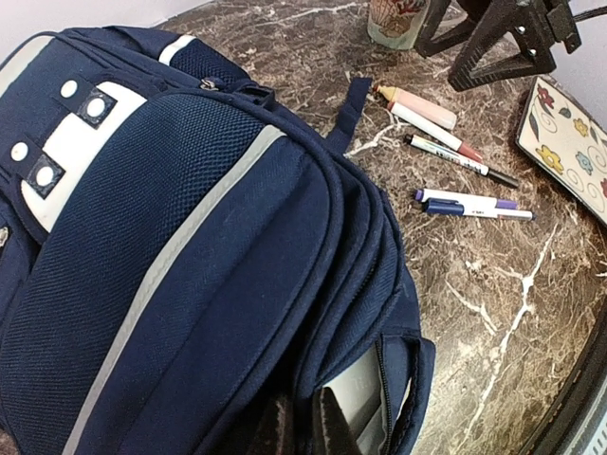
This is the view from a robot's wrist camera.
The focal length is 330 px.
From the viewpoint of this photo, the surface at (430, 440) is 21.2 centimeters away.
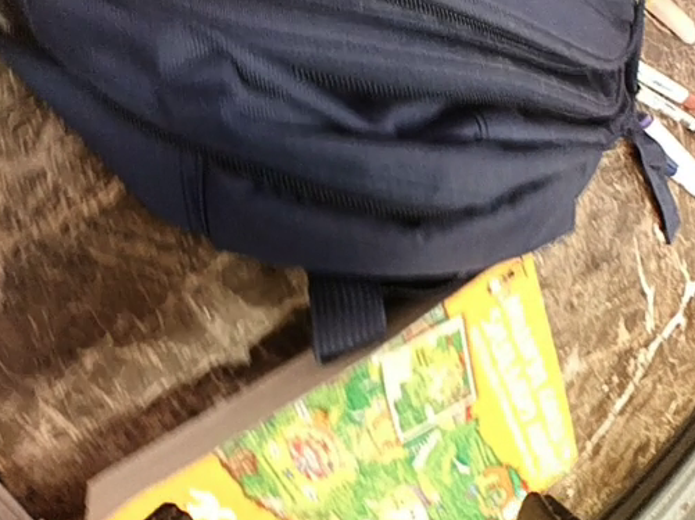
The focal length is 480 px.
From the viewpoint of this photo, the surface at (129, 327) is 15.4 centimeters away.
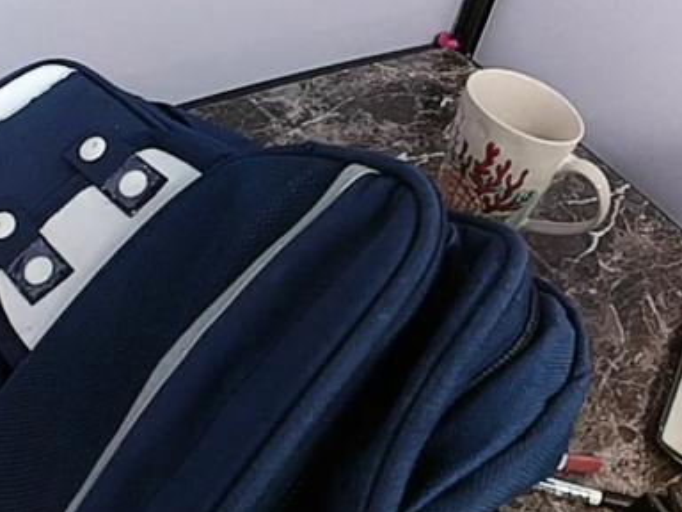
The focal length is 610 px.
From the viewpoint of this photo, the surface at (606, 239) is 56.2 centimeters away.
